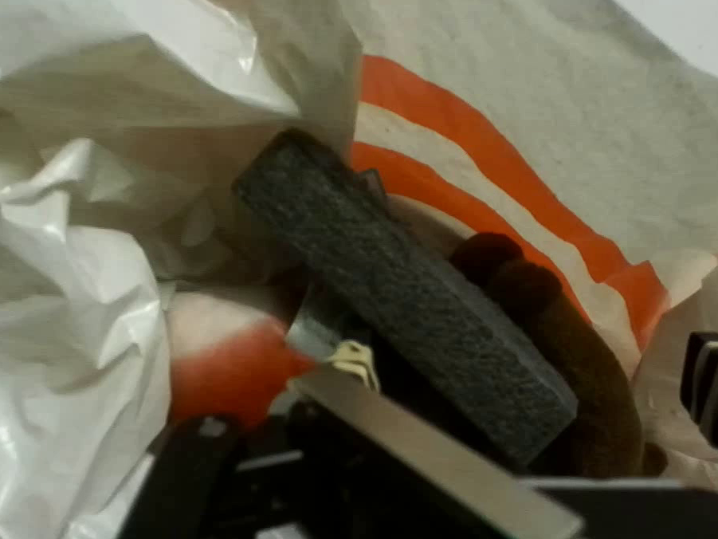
Q: Give me the depth of pixel [370, 525].
A. 190 millimeters
B. 95 millimeters
C. 48 millimeters
D. 24 millimeters
A: B
Q: From the camera, how far is pixel [562, 501]?
A. 82 millimeters
B. 128 millimeters
A: A
Q: Depth of pixel [430, 449] from the viewer?
A. 44 millimeters
B. 90 millimeters
C. 186 millimeters
A: B
Q: farther from camera: pixel [277, 439] or pixel [680, 512]?
A. pixel [277, 439]
B. pixel [680, 512]
A: A
Q: Which is at a greater distance from the camera, pixel [213, 260] or pixel [471, 336]?
A. pixel [213, 260]
B. pixel [471, 336]
A: A
Q: If you stretched a string from pixel [213, 260] straight to pixel [277, 439], how long would it be?
A. 112 millimeters
B. 20 millimeters
C. 63 millimeters
D. 35 millimeters
A: A
